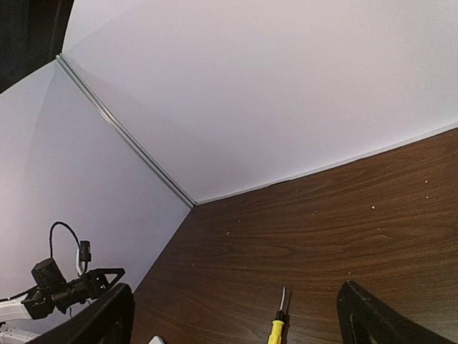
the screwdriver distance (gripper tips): 30.8 centimeters
